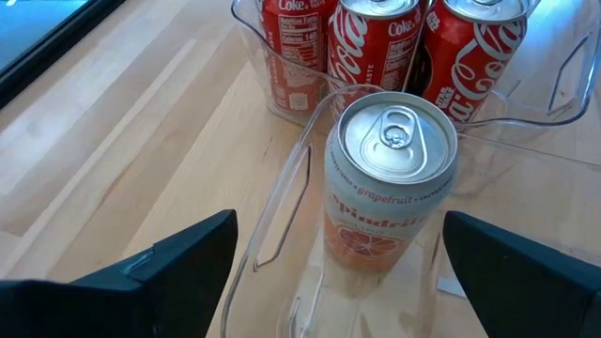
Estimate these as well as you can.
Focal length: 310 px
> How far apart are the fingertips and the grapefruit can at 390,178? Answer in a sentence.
I'd put it at 3.8 cm.
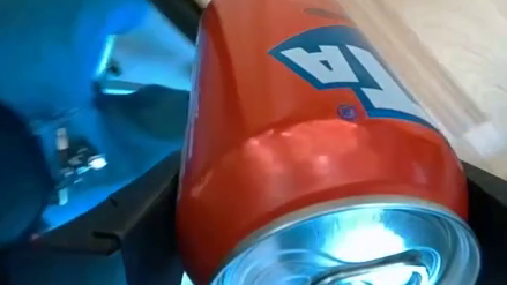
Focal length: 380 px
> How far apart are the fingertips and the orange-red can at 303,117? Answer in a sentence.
I'd put it at 4.3 cm.
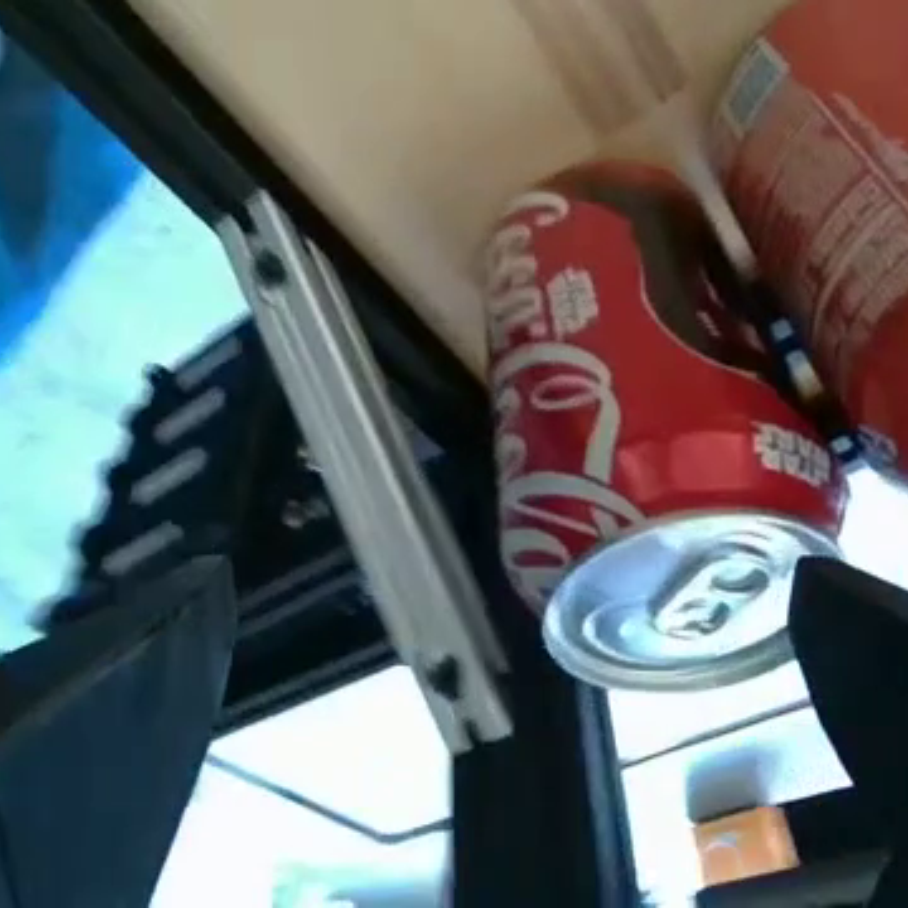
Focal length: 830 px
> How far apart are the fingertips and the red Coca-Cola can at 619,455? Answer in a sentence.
I'd put it at 5.7 cm.
